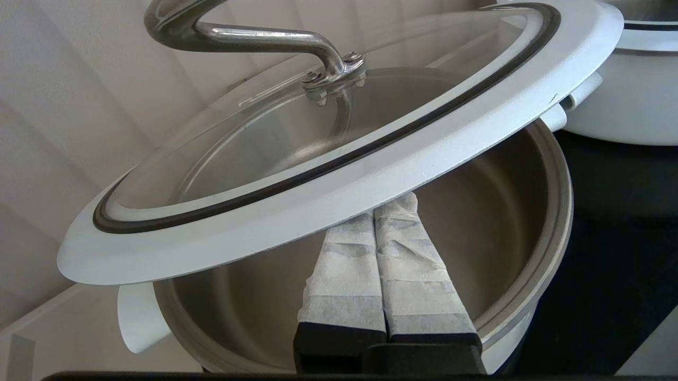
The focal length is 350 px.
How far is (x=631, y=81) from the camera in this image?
290 millimetres

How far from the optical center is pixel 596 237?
0.31 m

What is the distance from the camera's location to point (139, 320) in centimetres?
26.6

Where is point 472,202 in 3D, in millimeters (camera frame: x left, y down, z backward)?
(-125, 7, -323)

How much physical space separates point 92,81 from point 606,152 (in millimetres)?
525

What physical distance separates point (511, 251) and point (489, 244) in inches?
1.03

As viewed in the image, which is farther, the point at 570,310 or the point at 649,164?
the point at 649,164

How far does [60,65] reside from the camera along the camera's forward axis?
1.000 feet

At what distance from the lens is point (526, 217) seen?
10.39 inches

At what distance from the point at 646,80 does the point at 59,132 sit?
53.1 cm

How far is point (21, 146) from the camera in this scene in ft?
1.05

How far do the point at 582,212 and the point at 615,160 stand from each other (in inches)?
3.09

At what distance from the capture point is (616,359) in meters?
0.25

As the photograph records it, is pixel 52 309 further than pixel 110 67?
Yes

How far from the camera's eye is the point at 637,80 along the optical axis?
0.29 m

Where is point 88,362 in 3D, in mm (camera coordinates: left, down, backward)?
(265, 177, -360)

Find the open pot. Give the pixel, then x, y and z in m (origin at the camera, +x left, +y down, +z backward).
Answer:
(530,221), at (-0.141, 0.020, -0.253)

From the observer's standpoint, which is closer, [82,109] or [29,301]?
[82,109]
